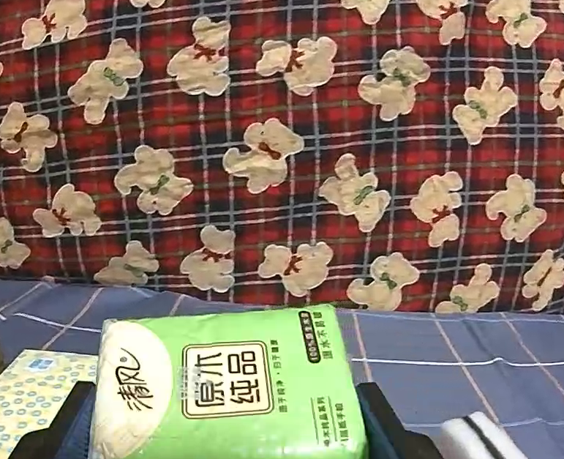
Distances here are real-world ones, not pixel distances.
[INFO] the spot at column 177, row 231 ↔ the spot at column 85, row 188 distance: 11 cm.
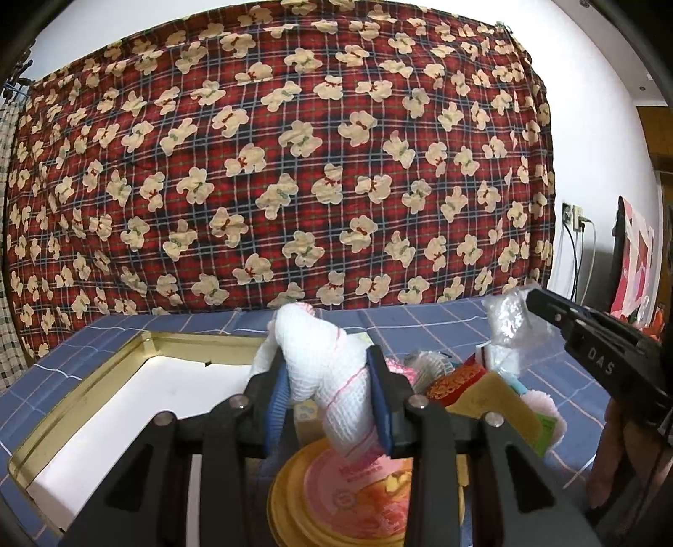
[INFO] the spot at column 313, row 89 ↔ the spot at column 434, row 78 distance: 27 cm.
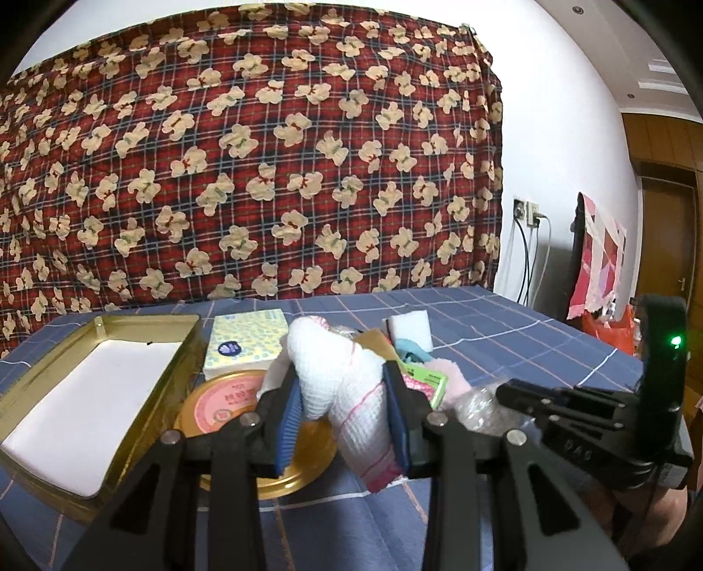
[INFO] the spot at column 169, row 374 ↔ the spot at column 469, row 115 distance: 89 cm.
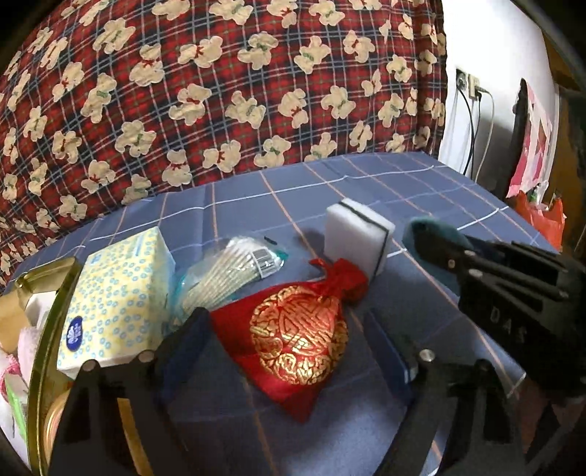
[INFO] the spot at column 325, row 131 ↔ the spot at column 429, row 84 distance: 32 cm.
